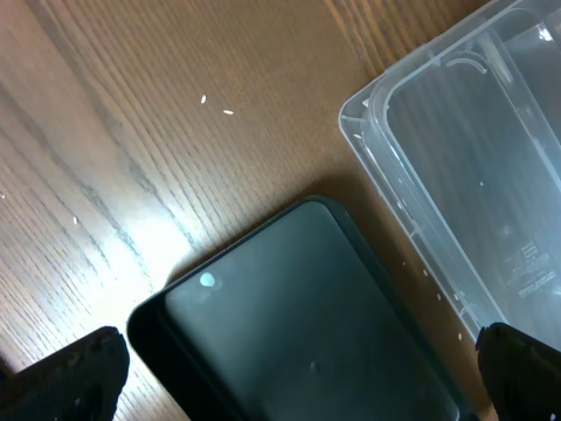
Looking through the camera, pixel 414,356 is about 331 millimetres away.
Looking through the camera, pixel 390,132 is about 301 millimetres away.
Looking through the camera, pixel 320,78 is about 297 millimetres away.
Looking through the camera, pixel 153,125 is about 303 millimetres away.
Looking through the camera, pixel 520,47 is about 291 millimetres away.
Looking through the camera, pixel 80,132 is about 304 millimetres away.
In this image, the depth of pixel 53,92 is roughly 299 millimetres.
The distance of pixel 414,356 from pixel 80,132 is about 336 millimetres.
